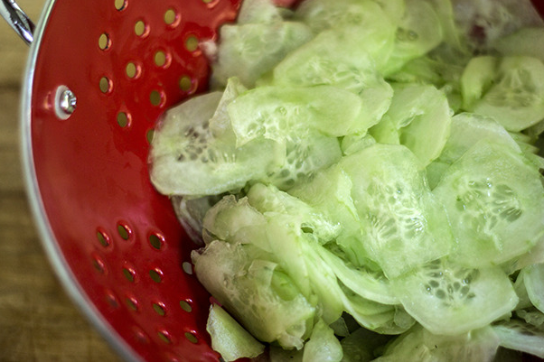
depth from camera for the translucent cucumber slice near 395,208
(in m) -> 0.244
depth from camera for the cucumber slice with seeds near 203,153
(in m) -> 0.264
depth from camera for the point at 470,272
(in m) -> 0.244
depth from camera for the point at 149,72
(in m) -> 0.272
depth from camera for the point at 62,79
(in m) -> 0.228
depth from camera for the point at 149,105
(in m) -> 0.272
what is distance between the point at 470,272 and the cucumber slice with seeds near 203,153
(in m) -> 0.110
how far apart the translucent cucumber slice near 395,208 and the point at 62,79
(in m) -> 0.125
